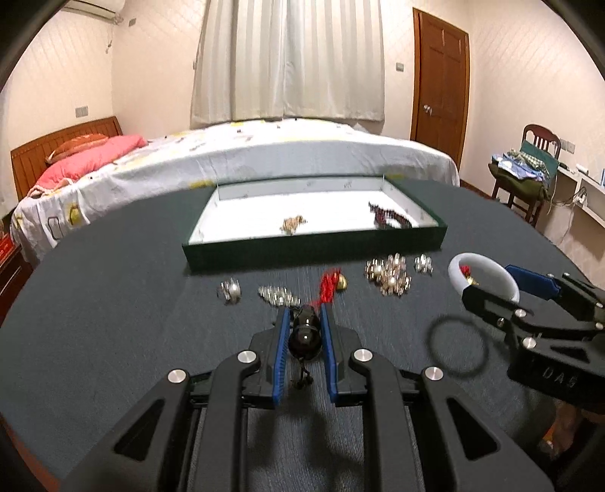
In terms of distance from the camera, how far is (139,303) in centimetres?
20.0

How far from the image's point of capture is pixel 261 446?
106 mm

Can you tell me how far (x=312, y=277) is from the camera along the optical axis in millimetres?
240

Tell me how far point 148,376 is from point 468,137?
120.99 inches

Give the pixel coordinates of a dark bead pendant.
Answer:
(304, 337)

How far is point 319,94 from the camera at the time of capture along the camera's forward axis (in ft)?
5.149

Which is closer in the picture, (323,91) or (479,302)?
(479,302)

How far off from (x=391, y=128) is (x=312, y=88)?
0.859 metres

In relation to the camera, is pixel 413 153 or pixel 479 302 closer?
pixel 479 302

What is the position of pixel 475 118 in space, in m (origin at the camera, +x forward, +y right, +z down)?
(1.723, 1.909, -1.524)

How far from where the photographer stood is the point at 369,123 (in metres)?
1.826

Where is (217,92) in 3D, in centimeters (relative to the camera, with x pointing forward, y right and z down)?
(145.3, -72.3, -131.8)

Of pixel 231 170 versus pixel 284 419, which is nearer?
pixel 284 419

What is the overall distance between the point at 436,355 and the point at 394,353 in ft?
0.126

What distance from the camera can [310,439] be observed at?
111 millimetres

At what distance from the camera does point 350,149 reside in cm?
59.7

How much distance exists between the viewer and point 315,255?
258 mm

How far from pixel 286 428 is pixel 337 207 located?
1.074 feet
